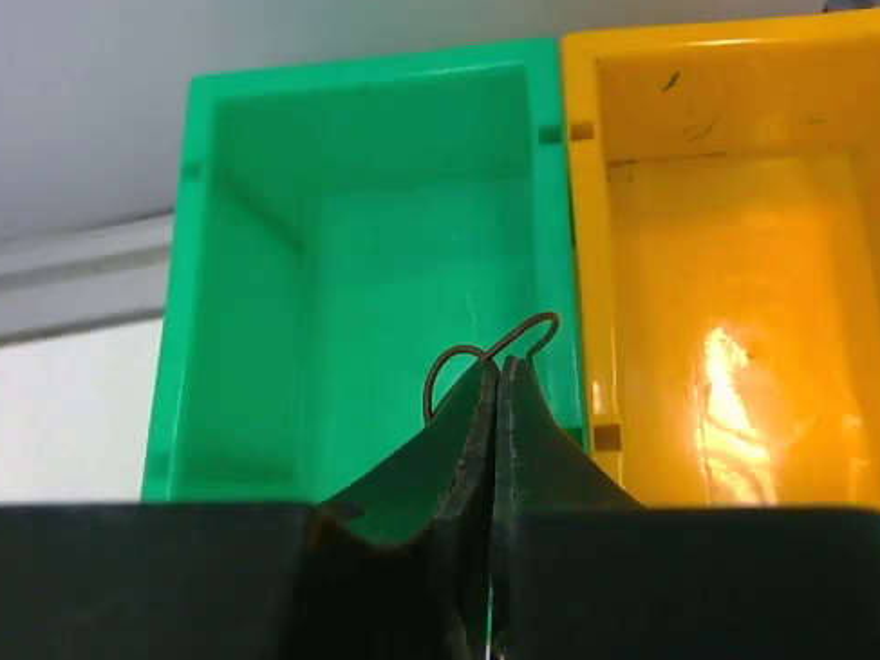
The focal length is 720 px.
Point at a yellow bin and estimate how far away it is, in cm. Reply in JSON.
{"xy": [810, 310], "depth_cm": 25.9}
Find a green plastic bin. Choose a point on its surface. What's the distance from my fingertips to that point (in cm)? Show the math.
Where the fingertips would meet: pixel (502, 381), depth ≈ 14.9 cm
Green plastic bin: pixel (373, 221), depth ≈ 29.3 cm
Ahead = object depth - fingertip depth = 29.3 - 14.9 = 14.4 cm
Right of the fingertips ≈ -5.8 cm
Down from the fingertips ≈ -4.7 cm
Total distance = sqrt(ahead^2 + right^2 + down^2) = sqrt(14.4^2 + (-5.8)^2 + (-4.7)^2) = 16.2 cm
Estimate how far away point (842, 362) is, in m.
0.252
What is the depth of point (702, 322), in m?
0.260
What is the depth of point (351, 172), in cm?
28.2
